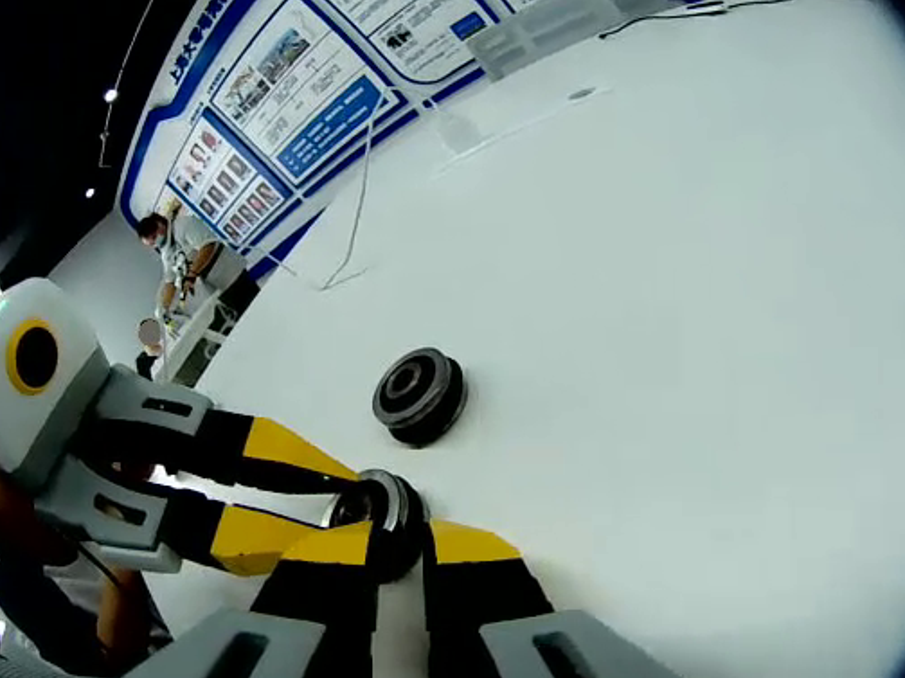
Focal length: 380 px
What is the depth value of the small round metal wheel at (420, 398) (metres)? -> 0.158
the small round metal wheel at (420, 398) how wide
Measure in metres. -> 0.041
